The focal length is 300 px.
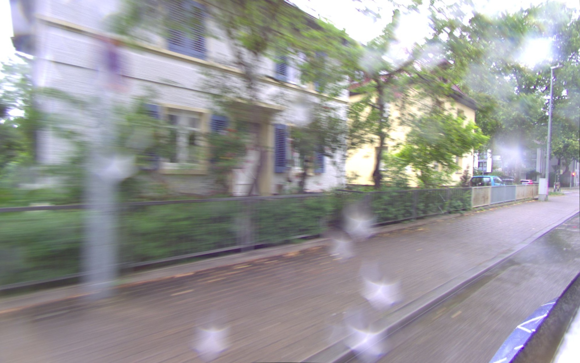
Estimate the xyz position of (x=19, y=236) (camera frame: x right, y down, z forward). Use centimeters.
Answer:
(-280, 59, 315)

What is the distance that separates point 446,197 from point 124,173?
983 centimetres

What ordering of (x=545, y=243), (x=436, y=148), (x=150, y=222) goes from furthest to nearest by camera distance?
(x=436, y=148), (x=545, y=243), (x=150, y=222)

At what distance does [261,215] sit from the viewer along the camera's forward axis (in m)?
5.13

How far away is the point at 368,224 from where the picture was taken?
721 cm

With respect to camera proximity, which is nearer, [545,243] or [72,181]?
[72,181]

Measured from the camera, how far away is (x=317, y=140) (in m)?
8.03

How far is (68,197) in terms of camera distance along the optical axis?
612 cm

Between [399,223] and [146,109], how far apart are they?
6.78 metres

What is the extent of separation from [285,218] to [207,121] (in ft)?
14.4

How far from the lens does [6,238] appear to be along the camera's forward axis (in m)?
3.05

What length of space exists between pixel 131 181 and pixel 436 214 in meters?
9.04

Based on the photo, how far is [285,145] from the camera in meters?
10.4

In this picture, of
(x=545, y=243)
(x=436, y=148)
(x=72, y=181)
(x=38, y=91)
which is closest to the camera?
(x=38, y=91)

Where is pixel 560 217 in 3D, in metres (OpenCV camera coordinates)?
(10.08, 1.40, 11.00)

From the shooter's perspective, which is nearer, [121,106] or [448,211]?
[121,106]

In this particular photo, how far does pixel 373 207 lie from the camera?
730 centimetres

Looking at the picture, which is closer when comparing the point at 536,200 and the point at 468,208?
the point at 468,208

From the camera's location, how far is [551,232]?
328 inches

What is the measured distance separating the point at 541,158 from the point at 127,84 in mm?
79379

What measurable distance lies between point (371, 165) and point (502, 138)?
2656 centimetres

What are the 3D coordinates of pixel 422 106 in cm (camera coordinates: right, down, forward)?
(776, -392, 1708)

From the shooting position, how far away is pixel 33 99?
4.88m
